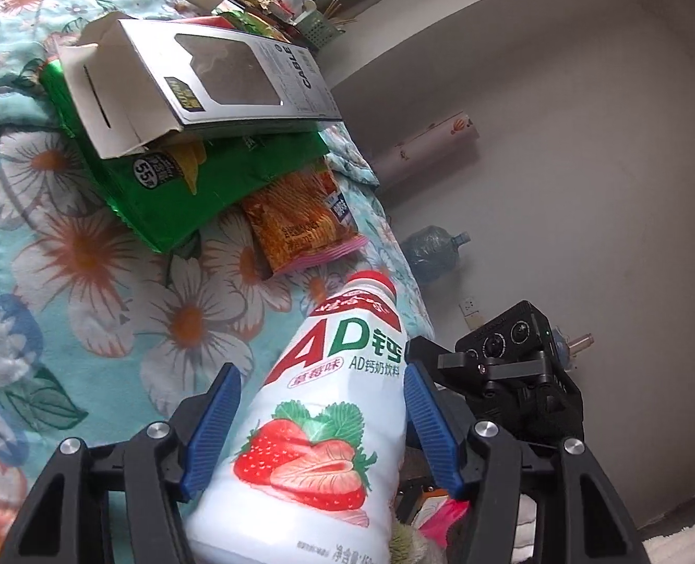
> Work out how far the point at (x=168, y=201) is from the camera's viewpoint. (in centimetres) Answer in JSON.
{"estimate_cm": 11.8}
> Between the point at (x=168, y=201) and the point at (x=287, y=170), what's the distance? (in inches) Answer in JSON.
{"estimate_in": 4.5}
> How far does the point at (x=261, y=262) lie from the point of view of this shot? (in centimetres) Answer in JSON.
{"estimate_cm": 18.0}
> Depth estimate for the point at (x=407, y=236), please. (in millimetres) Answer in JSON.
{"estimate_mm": 1828}
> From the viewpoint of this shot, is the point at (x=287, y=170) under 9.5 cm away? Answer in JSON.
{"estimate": false}
